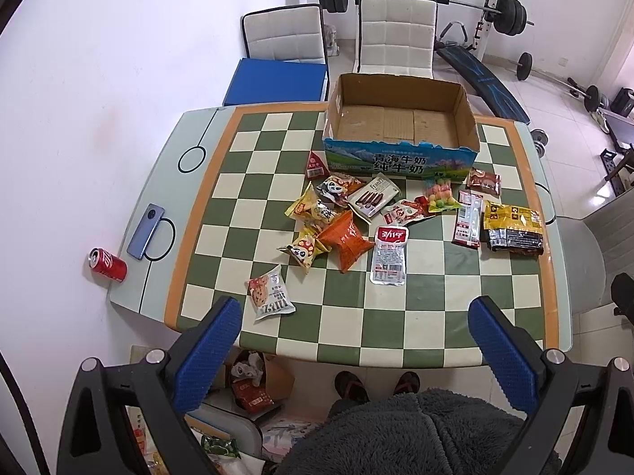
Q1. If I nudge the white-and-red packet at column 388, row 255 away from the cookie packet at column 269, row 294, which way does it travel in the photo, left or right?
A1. right

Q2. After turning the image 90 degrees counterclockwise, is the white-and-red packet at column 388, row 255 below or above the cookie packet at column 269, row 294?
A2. above

